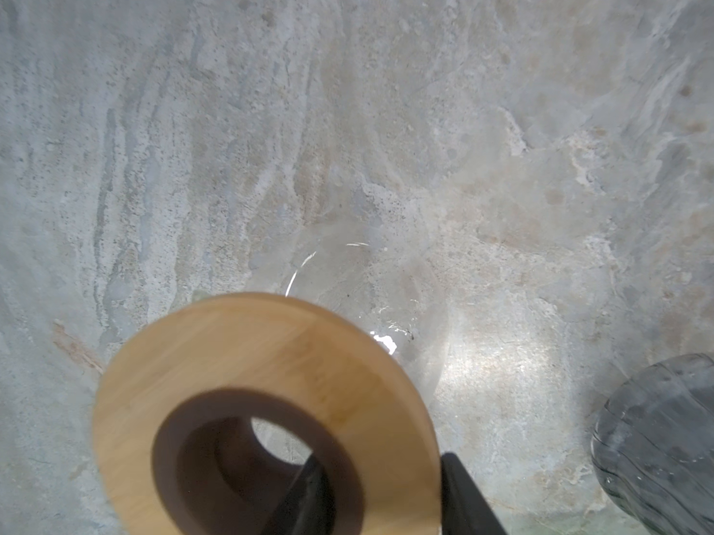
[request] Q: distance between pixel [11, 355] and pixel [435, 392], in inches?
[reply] 12.3 inches.
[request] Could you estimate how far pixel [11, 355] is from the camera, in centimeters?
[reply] 26.5 centimeters.
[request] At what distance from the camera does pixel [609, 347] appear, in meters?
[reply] 0.181 meters.
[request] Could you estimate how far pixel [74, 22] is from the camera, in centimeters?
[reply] 19.6 centimeters.
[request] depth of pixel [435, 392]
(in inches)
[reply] 8.2 inches.
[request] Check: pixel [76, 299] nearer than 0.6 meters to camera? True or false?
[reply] True.
